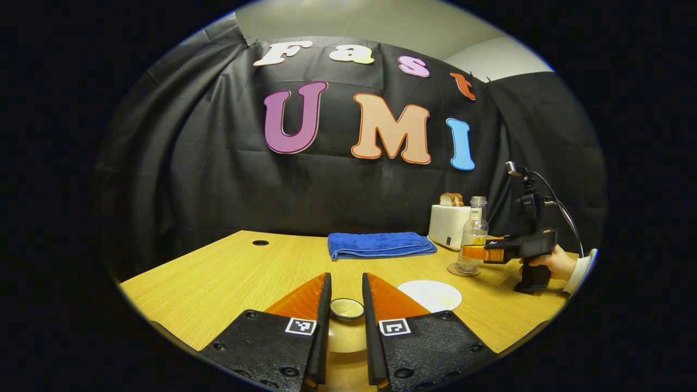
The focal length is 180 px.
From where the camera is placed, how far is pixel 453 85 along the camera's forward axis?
25.43 inches

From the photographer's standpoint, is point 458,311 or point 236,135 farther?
point 236,135

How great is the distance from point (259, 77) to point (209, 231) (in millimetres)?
794

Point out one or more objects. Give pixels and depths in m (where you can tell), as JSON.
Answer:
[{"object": "folded blue towel", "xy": [380, 244], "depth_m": 0.515}, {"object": "wooden table", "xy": [228, 277], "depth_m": 0.238}, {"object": "uncovered teacup", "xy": [347, 310]}, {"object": "bottle", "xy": [472, 234], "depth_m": 0.287}, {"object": "beige teacup lid", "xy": [347, 332]}]

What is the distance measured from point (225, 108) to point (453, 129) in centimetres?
102.2

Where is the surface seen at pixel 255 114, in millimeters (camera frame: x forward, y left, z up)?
(549, 364, 383)

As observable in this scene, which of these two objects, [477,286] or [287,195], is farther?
[287,195]

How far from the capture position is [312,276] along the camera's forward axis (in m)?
0.31

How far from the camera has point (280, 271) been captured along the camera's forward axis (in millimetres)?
313

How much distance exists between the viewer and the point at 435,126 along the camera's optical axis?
25.34 inches

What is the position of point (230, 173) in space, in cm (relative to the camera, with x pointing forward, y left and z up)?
(55.5, 44.6, 11.0)

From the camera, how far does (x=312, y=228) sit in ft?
2.08

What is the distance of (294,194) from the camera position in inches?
24.25

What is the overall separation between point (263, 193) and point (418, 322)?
2.128 feet

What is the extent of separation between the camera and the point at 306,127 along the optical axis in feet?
1.77

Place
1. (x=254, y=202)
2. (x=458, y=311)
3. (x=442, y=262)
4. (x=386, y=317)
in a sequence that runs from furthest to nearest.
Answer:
1. (x=254, y=202)
2. (x=442, y=262)
3. (x=458, y=311)
4. (x=386, y=317)

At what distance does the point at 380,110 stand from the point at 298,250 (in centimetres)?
64.6

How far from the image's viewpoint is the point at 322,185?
619mm
